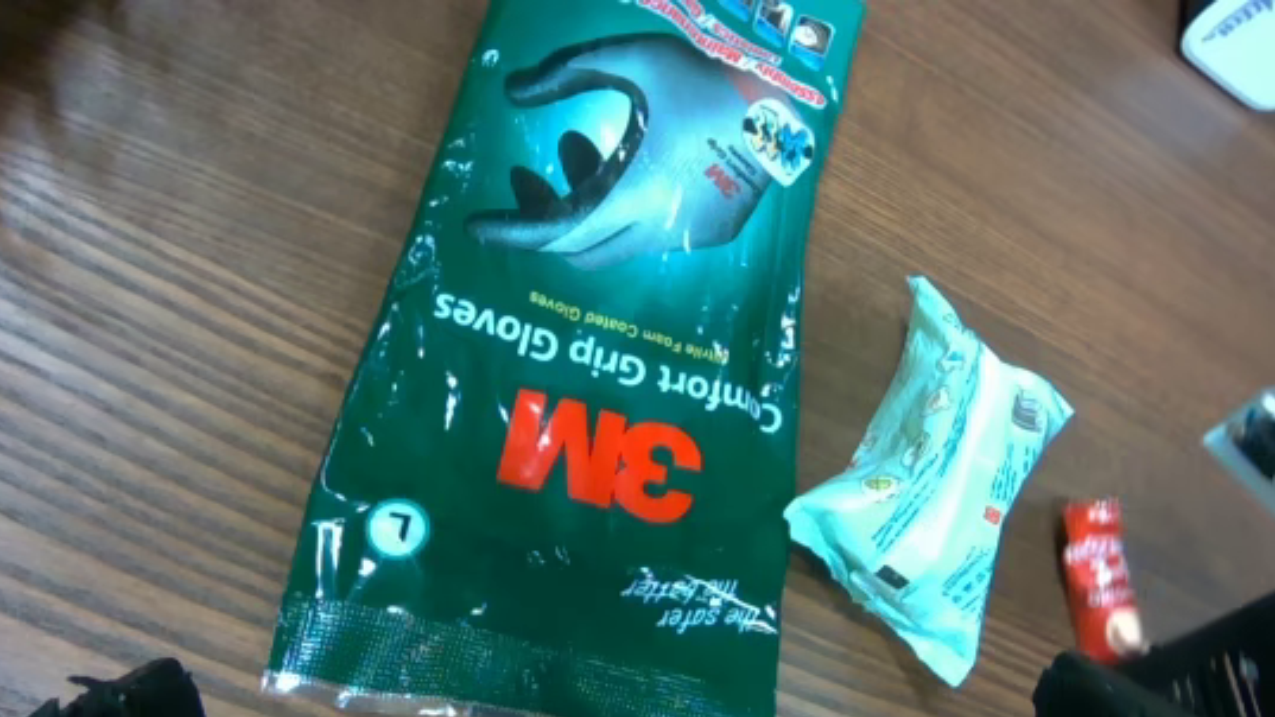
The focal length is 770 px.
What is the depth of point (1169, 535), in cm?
33.3
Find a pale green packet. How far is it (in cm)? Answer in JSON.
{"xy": [901, 521], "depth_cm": 24.3}
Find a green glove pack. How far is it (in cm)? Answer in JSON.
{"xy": [542, 561], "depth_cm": 21.2}
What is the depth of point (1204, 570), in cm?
33.6
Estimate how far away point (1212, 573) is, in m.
0.338
